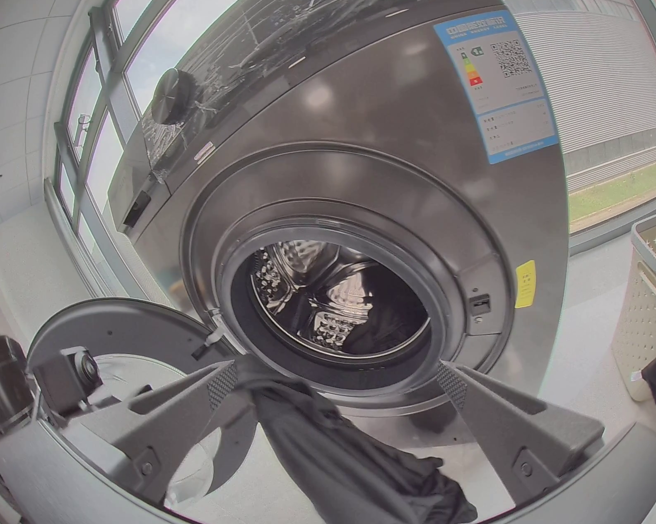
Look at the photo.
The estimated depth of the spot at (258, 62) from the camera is 122 millimetres.
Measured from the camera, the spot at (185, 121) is 162 millimetres away.
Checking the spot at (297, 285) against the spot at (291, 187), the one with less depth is the spot at (291, 187).
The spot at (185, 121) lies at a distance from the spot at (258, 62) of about 96 millimetres.
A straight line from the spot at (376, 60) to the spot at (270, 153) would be 111 millimetres long.
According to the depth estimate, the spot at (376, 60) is 111 millimetres from the camera.
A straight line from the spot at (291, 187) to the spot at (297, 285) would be 482 millimetres long.
